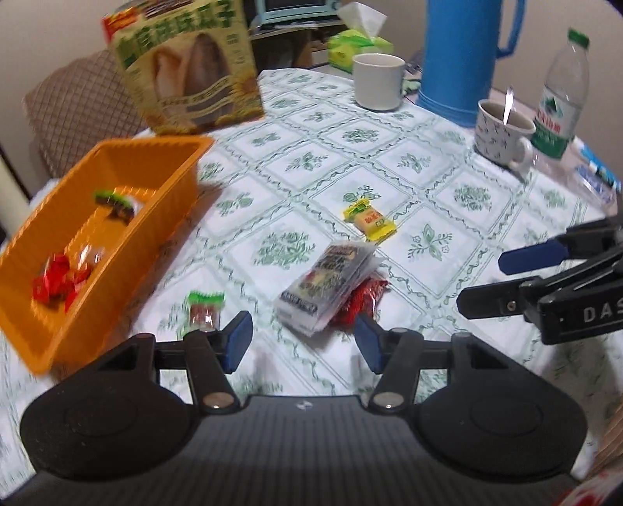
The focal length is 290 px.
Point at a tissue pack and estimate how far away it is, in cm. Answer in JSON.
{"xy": [349, 43], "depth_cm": 52.9}
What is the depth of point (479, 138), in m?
0.32
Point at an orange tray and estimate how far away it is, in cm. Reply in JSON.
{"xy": [154, 171], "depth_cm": 31.7}
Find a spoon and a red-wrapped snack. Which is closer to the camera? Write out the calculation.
Spoon: at (509, 92), depth ≈ 30.2 cm
Red-wrapped snack: at (364, 299), depth ≈ 20.3 cm
Comparison: 20.3 < 30.2
Closer to the camera: red-wrapped snack
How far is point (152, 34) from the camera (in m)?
0.27
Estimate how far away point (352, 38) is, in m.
0.53
